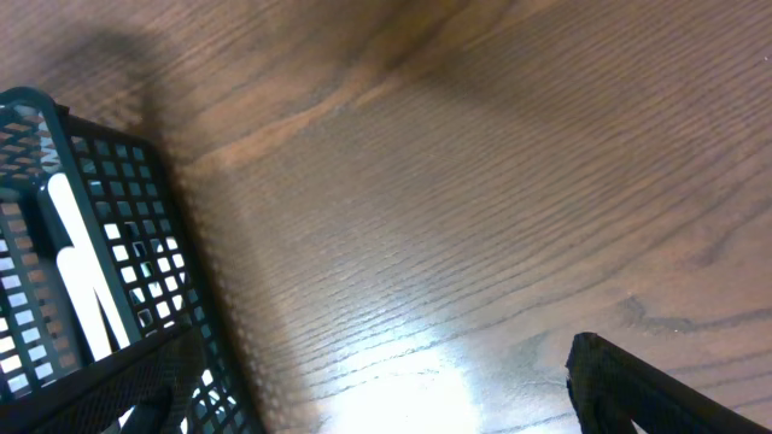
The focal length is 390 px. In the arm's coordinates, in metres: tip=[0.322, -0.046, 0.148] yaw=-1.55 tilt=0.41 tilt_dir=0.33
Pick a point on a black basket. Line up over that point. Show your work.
Black basket: at (50, 350)
Spot straight below the gripper: (415, 259)
Offset right in the picture ≈ -0.245 m
Offset up in the picture ≈ -0.065 m
Picture right, in the arm's axes = (cos(yaw), sin(yaw)) = (cos(-1.55), sin(-1.55)) = (0.021, -1.000)
Picture up, in the arm's axes = (-sin(yaw), cos(yaw)) = (1.000, 0.021)
Move = offset right · picture right + offset up · picture up = -0.245 · (0.021, -1.000) + (-0.065) · (1.000, 0.021) = (-0.070, 0.244) m
Target = tip + move = (0.322, -0.046) + (-0.070, 0.244) = (0.252, 0.198) m
Length of the move = √((-0.070)² + 0.244²) = 0.254 m
Lined up to begin with (within 0.02 m)? 0.254 ≥ 0.02, so no
